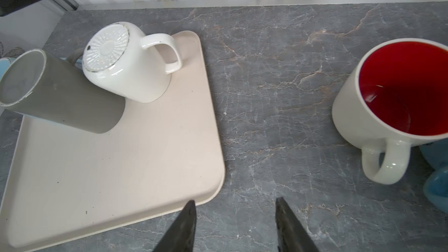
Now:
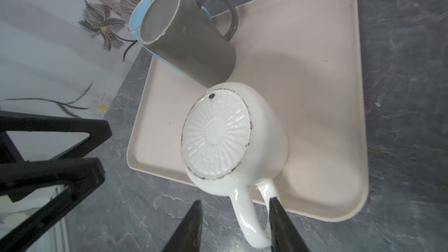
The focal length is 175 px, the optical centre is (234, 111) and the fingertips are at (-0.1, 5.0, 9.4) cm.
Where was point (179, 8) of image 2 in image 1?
[45, 69]
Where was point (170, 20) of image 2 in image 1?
[36, 81]
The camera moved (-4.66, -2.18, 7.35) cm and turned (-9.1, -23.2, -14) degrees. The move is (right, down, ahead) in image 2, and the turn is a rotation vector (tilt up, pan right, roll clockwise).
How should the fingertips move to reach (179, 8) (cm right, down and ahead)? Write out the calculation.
Match in image 1: (45, 69)
Lens distortion: small, but non-square pixels can throw off triangulation
Estimated depth ~ 18.6 cm
Right of the camera ~ -5.9 cm
Down from the camera ~ -10.2 cm
Offset = (right, down, depth) - fingertips = (-5.9, -10.2, 18.6) - (-0.1, 5.0, 9.4) = (-5.8, -15.2, 9.2) cm
Is that point where the fingertips would close? no
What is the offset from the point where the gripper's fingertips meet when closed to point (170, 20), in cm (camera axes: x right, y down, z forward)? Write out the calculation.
Match in image 1: (36, 81)
Lens distortion: small, but non-square pixels can throw off triangulation
Estimated depth ~ 18.7 cm
Right of the camera ~ -6.9 cm
Down from the camera ~ -9.1 cm
Offset = (right, down, depth) - fingertips = (-6.9, -9.1, 18.7) - (-0.1, 5.0, 9.4) = (-6.8, -14.1, 9.3) cm
Is that point where the fingertips would close? no
